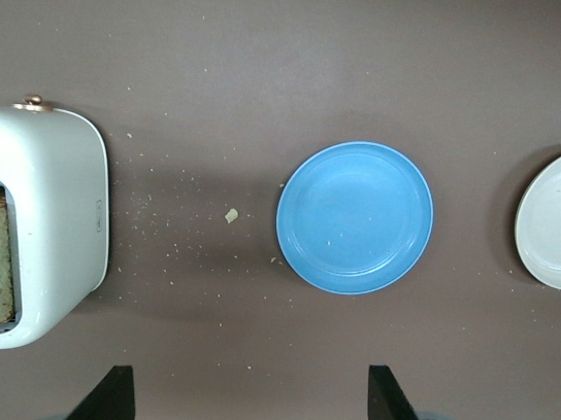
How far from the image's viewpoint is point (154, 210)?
510mm

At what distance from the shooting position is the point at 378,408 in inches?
5.14

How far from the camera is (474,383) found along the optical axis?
23.38 inches

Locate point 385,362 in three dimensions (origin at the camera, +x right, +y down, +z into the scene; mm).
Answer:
(153, 225, 577)

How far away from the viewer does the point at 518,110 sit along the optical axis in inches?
20.04

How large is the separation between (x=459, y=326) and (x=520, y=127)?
286mm

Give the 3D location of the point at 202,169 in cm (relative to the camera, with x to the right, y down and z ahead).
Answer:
(-9.8, -5.1, 50.3)

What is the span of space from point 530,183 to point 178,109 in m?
0.465

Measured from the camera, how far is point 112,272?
0.525 meters

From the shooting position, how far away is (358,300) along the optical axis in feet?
1.816

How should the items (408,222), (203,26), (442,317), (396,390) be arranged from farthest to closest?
1. (442,317)
2. (408,222)
3. (203,26)
4. (396,390)

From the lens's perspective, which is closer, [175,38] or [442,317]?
[175,38]

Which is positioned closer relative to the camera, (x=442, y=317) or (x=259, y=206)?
(x=259, y=206)

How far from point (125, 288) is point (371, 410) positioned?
46.1 cm

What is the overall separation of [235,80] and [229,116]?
4.3 cm

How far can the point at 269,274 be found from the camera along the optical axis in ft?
1.766

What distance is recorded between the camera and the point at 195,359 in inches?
22.03

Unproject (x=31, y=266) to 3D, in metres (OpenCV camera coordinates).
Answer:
(-0.222, 0.050, 0.351)

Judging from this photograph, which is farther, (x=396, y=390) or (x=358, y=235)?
(x=358, y=235)

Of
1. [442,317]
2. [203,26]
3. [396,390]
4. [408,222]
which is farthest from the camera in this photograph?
[442,317]

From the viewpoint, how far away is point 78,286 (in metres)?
0.427

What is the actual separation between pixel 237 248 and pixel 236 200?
0.214ft

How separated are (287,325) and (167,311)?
16.7 cm
